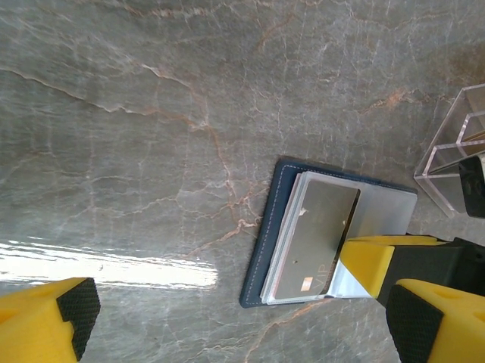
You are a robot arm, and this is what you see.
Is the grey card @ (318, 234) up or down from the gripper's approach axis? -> down
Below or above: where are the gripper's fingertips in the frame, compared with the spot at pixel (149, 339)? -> above
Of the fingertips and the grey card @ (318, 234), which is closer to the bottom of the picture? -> the fingertips
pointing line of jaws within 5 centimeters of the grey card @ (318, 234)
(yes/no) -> no
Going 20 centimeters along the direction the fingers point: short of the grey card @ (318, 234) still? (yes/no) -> no
